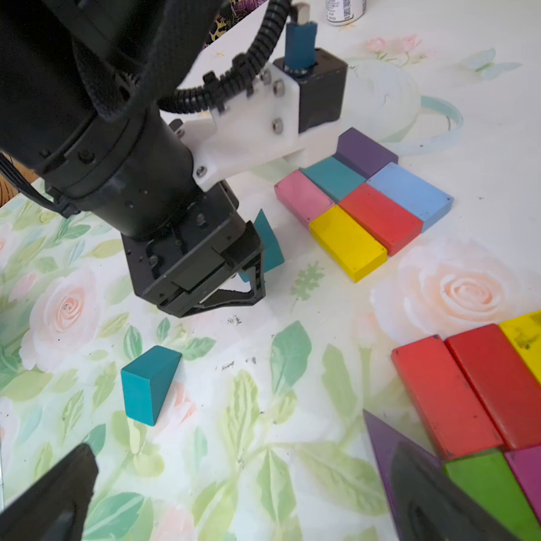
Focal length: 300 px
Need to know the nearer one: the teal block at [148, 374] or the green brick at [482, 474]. The green brick
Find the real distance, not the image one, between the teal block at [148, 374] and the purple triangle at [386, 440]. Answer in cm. Approximately 16.4 cm
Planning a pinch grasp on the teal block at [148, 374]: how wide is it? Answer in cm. Approximately 3.8 cm
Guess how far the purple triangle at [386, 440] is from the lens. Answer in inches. Approximately 6.3 in
